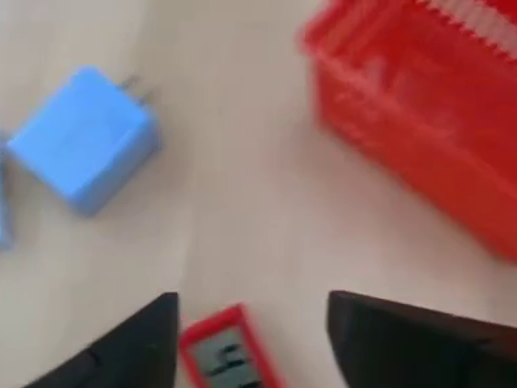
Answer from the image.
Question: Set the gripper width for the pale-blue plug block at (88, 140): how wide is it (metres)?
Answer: 0.054 metres

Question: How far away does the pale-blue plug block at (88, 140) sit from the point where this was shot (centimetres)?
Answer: 19.5 centimetres

